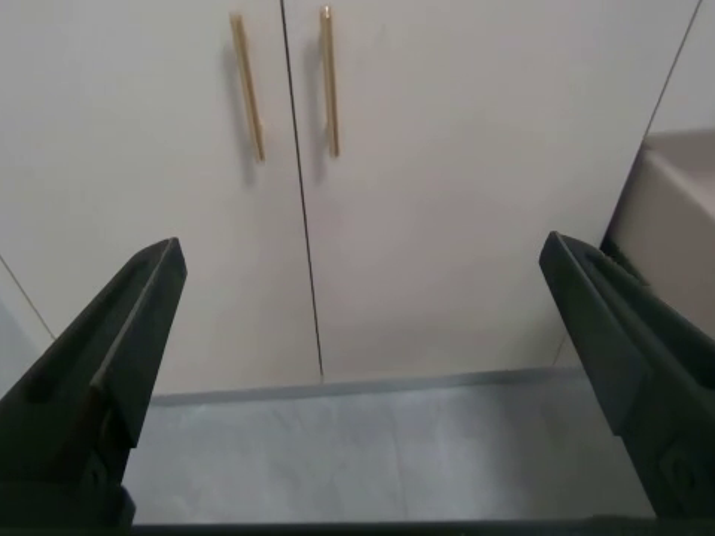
1. Tell me how far into the scene the surface at 338,255 sits, measured from the camera. (Unit: centimeters) No need to be exact. Just the number.
65
2. Please report the distance between the lens and the cupboard doors near 450,179. (Unit: centimeters) No need to be exact. Just the number.
59
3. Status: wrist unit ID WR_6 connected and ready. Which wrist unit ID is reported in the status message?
The reported wrist unit ID is WR_6.
4. How far from the camera would you say the surface at 575,133 is? (Unit: centimeters) No need to be exact. Just the number.
58
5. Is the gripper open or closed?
The gripper is open.
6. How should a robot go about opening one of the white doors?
It should grip the door's slim gold handle firmly and pull gently, leaving room for the door to swing.
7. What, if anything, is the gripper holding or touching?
The gripper isn't holding or touching anything.
